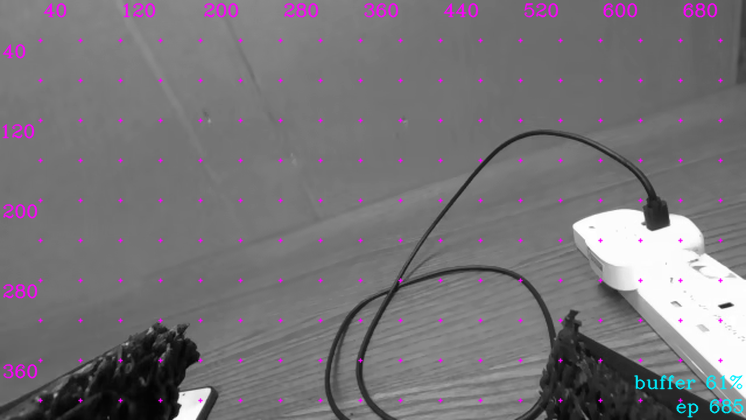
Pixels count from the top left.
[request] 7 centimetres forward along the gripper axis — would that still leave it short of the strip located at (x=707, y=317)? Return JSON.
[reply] {"estimate": true}
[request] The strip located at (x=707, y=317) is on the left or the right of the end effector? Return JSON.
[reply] {"estimate": "right"}
